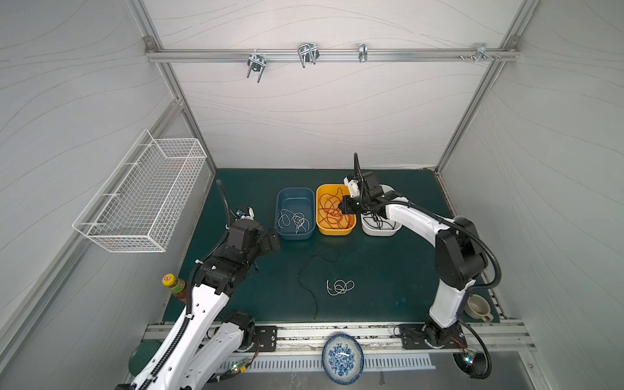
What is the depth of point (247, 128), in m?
1.08
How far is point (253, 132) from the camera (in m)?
1.08
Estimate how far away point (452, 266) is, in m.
0.49
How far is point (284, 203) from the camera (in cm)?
108.7
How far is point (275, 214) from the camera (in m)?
0.98
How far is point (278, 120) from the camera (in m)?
1.04
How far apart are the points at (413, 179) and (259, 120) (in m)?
0.80
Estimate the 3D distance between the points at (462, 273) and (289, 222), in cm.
67.8
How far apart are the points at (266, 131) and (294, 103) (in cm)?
20.2
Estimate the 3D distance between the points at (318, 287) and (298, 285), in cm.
7.3
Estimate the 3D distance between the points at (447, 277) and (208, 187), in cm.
109.8
